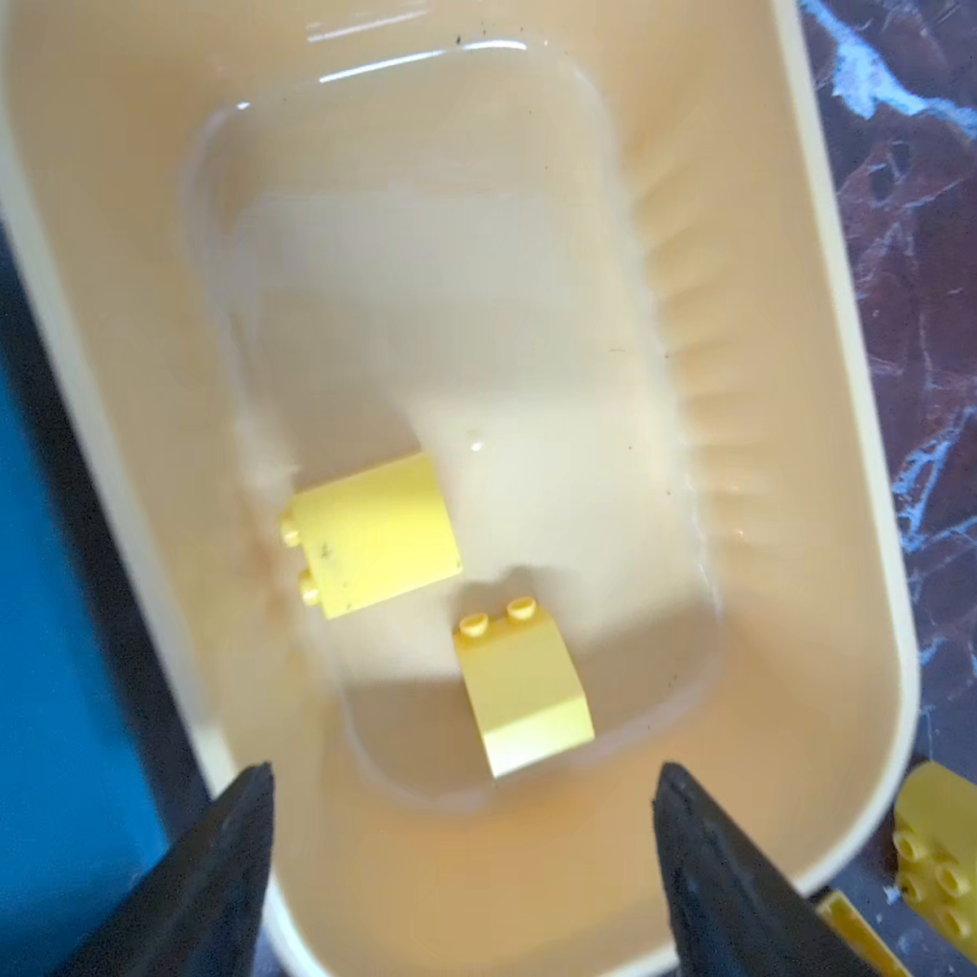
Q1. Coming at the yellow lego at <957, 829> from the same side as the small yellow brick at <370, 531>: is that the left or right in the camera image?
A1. left

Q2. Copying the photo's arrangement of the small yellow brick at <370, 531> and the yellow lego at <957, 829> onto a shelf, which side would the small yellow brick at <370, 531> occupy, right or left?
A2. left

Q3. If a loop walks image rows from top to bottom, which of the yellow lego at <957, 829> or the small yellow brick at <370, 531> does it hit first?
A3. the small yellow brick

